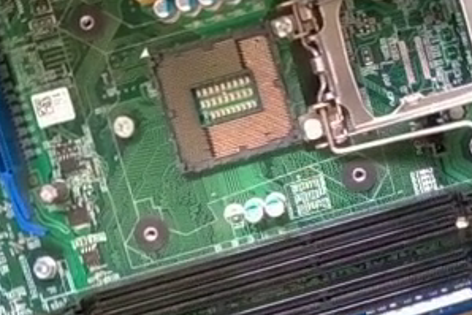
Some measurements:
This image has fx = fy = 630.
Looking at the image, the motherboard at pixel (127, 166) is positioned relative to the open CPU socket in this vertical direction: down.
Measured against the open CPU socket, the motherboard at pixel (127, 166) falls to the left in the image.
